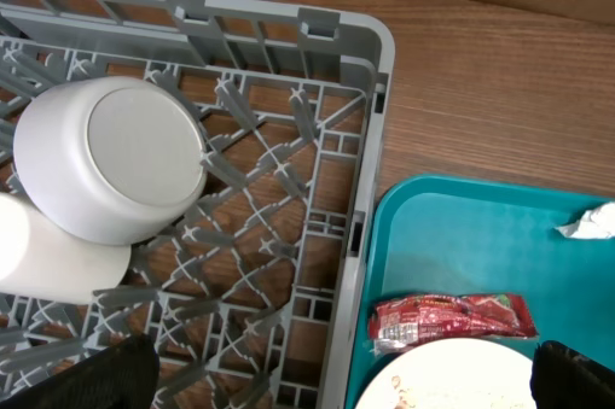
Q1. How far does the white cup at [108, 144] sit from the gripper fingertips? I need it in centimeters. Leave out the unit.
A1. 21.6

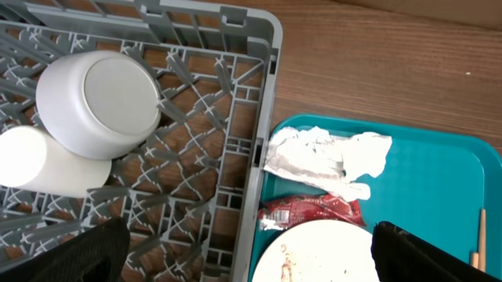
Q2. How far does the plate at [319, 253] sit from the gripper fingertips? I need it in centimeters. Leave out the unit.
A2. 25.9

